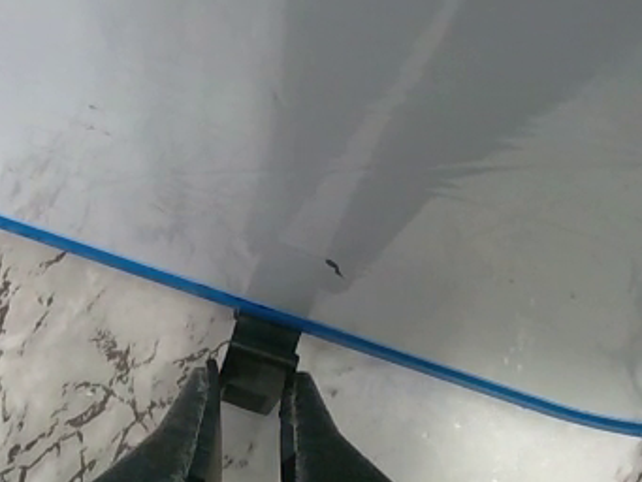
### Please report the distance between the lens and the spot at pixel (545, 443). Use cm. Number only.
16.3

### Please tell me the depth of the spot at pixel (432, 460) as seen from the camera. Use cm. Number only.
16.1

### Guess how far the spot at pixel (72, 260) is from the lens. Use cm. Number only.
15.9

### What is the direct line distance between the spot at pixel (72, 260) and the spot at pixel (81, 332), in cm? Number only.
1.6

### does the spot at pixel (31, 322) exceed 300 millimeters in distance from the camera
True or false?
false

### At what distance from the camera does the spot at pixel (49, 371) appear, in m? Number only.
0.157

